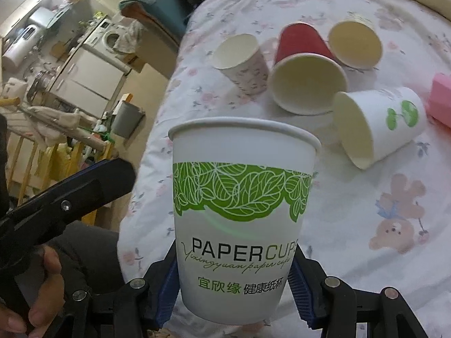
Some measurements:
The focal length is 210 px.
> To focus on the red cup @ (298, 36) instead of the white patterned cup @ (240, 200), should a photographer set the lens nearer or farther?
Farther.
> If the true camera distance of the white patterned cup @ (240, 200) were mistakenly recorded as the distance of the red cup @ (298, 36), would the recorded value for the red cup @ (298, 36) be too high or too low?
Too low.
